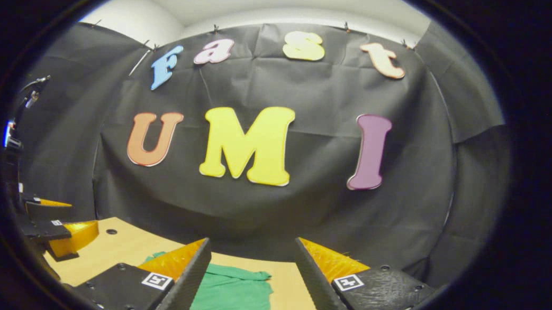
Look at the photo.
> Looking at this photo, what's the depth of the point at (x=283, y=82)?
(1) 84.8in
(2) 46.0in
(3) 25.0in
3
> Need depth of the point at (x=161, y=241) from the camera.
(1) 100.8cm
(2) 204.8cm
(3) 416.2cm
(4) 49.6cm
4
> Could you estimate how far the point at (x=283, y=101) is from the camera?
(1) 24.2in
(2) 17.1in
1
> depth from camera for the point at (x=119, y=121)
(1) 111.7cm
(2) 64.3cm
2
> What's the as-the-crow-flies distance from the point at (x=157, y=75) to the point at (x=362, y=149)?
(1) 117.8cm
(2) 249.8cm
1
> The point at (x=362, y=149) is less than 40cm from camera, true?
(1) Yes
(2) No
2
